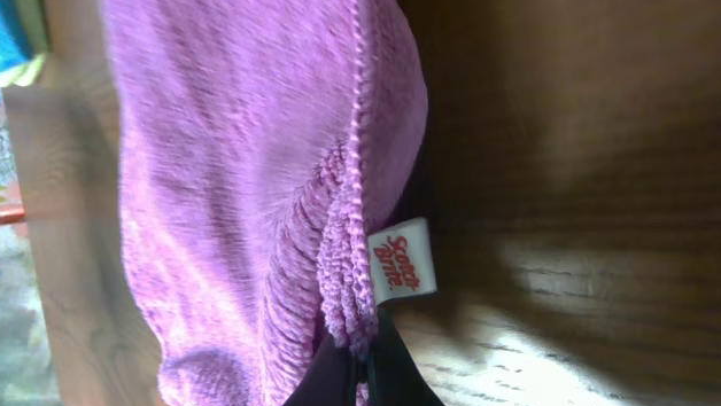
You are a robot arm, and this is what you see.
Q: Depth reading at the spot at pixel [138, 354]? In centimeters, please. Answer in a sentence.
A: The z-distance from the camera to the spot at pixel [138, 354] is 33.1cm.
Q: Which object lies further away from the lens, the spot at pixel [152, 280] or the spot at pixel [13, 100]? Answer in a sentence.
A: Checking the spot at pixel [152, 280] against the spot at pixel [13, 100], the farther from the camera turns out to be the spot at pixel [13, 100].
Q: How far does the spot at pixel [366, 20] sit from the spot at pixel [517, 173]? In centimeters, please. Answer in a sentence.
A: The 3D distance between the spot at pixel [517, 173] and the spot at pixel [366, 20] comes to 5.2cm.
